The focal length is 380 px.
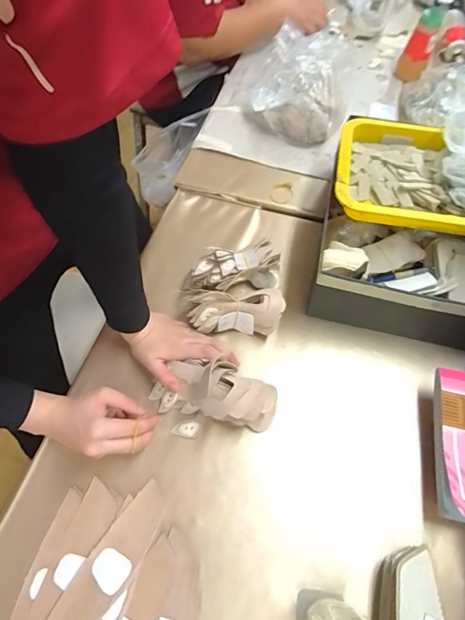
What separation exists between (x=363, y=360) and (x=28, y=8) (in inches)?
20.08

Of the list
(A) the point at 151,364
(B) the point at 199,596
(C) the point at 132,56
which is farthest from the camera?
(A) the point at 151,364

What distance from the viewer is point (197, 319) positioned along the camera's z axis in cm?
51.4

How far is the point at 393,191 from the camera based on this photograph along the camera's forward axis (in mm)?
562

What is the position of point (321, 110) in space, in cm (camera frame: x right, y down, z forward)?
(17.1, -38.5, 72.8)

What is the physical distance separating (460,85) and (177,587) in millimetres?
915

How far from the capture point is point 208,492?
455 millimetres

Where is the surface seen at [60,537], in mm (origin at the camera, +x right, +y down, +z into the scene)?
(-193, 257, 426)

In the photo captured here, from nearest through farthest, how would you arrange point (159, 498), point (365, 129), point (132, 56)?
point (132, 56) < point (159, 498) < point (365, 129)

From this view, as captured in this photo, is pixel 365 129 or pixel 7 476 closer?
pixel 365 129

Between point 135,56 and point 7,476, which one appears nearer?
point 135,56

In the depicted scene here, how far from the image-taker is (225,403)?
45.4 centimetres

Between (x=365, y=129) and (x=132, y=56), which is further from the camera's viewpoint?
(x=365, y=129)

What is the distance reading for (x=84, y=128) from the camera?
0.831 feet

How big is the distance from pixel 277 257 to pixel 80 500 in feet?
1.35

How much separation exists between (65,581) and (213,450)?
204mm

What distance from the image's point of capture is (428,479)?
461 mm

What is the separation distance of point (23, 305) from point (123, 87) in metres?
0.56

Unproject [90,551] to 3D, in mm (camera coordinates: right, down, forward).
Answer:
(-156, 264, 414)

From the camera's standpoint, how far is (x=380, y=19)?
92.8cm

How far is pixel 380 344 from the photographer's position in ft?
1.79

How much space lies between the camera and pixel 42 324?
2.293 ft

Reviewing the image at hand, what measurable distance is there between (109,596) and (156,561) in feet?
0.18
